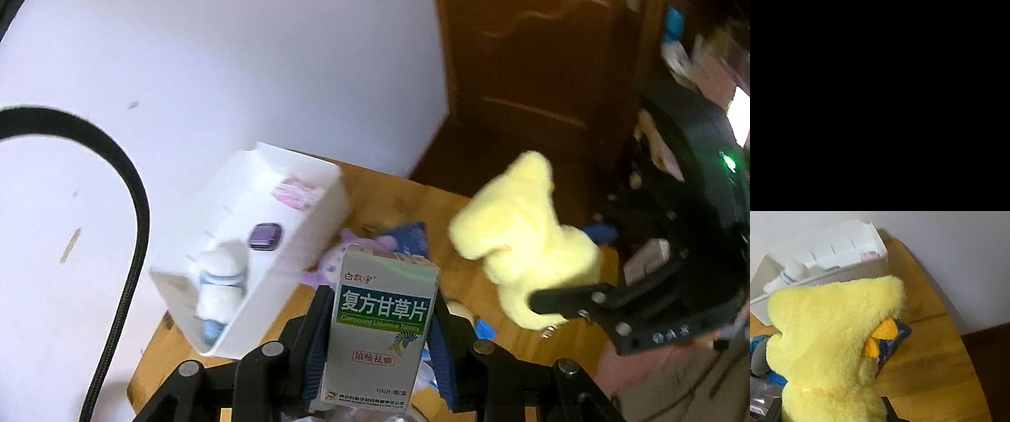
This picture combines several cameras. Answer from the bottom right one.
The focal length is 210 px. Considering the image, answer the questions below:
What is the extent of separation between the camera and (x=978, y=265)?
613 millimetres

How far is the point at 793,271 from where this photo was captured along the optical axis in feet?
1.265

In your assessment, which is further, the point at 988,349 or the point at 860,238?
the point at 988,349

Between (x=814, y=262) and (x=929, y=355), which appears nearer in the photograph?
(x=929, y=355)

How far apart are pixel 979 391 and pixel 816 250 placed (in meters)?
0.460

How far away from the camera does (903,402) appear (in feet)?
0.777

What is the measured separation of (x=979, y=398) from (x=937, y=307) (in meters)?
0.161

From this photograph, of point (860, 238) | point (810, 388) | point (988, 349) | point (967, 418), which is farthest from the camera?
point (988, 349)

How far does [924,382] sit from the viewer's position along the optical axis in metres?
0.250

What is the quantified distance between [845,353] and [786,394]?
0.119 ft

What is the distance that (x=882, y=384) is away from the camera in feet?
0.846

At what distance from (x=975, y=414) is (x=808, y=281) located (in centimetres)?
31.2

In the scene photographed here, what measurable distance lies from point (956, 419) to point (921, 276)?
0.871ft

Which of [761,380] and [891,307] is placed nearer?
[891,307]

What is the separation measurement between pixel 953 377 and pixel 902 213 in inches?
15.72

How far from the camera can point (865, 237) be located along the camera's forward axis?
1.594ft

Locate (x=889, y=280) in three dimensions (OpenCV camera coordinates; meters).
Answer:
(0.005, -0.017, 0.093)

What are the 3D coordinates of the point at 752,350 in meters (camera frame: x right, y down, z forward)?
(-0.213, 0.054, 0.294)

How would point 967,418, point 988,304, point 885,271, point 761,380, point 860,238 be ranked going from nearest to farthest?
point 967,418
point 761,380
point 885,271
point 860,238
point 988,304

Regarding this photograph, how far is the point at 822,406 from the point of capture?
80 millimetres

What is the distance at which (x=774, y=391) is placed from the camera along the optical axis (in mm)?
238

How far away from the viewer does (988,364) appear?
3.048 ft
